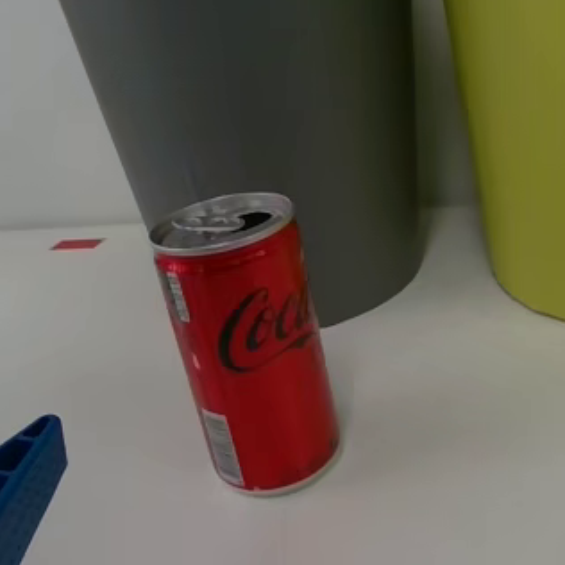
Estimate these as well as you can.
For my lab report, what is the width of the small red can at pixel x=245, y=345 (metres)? 0.048 metres
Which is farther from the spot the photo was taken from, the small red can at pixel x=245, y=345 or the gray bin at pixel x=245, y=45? the gray bin
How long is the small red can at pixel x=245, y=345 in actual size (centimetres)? 11.3 centimetres
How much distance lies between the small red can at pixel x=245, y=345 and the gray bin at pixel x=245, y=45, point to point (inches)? 5.6 inches
